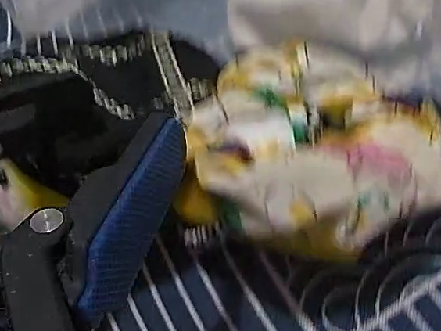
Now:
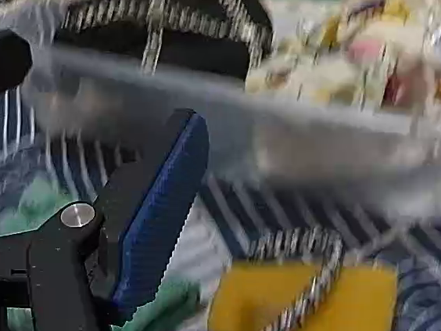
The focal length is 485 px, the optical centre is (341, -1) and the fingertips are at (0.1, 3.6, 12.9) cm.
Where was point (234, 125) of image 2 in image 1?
out of view
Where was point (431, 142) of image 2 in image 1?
[415, 21]
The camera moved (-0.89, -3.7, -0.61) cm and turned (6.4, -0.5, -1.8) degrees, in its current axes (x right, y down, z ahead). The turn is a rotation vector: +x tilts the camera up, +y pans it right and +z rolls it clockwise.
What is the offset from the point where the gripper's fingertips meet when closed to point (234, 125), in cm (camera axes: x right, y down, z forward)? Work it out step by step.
Same point in image 1: out of view, so can't triangulate
Estimated depth ≈ 18.3 cm
Right of the camera ≈ -4.2 cm
Down from the camera ≈ 4.9 cm
From the fingertips = (right, down, depth) − fingertips = (-4.2, 4.9, 18.3) − (0.1, 3.6, 12.9) = (-4.3, 1.3, 5.4) cm
Would the fingertips close on that exact spot? no
